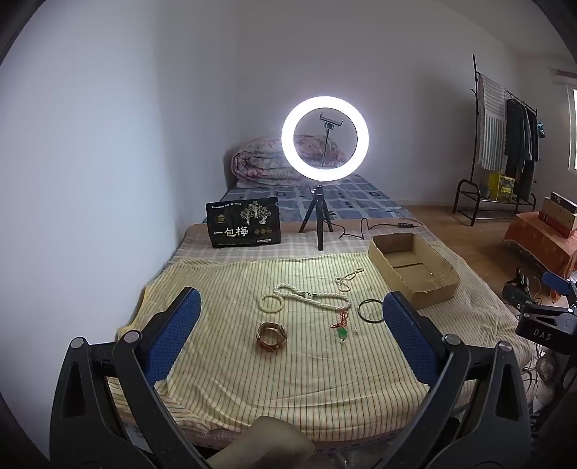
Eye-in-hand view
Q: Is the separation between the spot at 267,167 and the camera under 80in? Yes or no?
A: Yes.
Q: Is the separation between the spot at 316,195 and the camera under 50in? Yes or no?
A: Yes.
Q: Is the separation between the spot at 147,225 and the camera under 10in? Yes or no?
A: No.
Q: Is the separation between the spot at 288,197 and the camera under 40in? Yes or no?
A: No.
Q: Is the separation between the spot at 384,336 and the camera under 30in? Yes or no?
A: Yes.
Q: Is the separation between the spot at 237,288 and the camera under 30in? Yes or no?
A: Yes.
